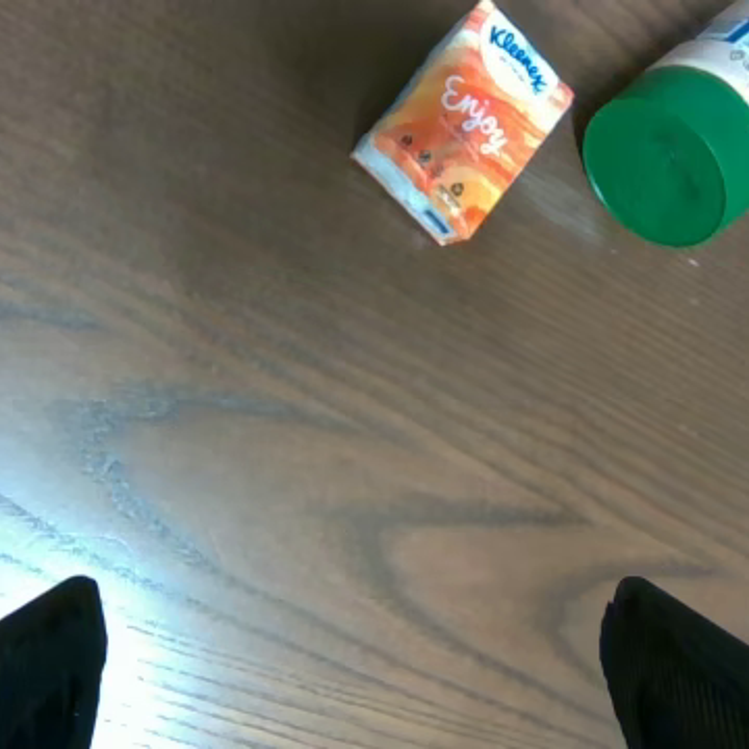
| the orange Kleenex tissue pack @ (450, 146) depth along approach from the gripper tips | 179 millimetres. |
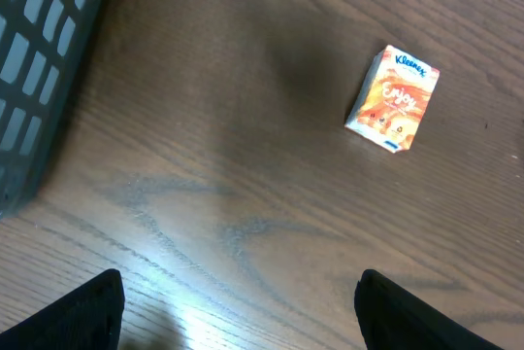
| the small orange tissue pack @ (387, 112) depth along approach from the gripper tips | 174 millimetres. |
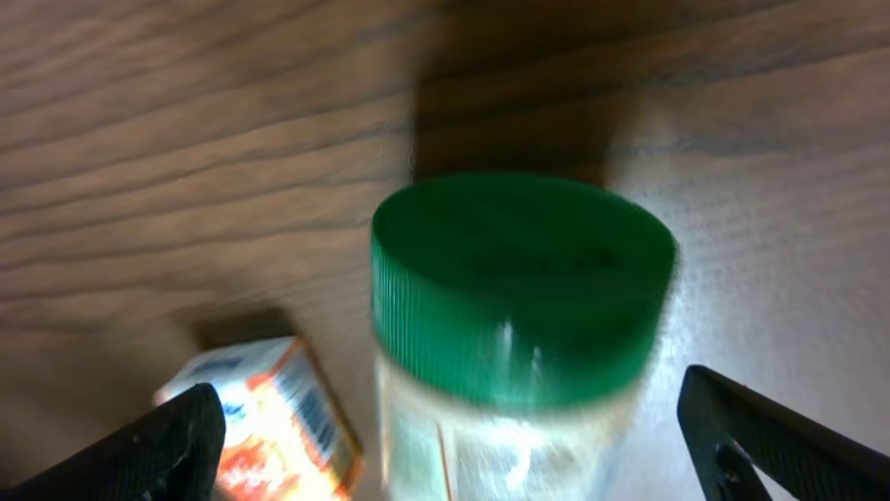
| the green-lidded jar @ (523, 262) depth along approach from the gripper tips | 10 millimetres. |
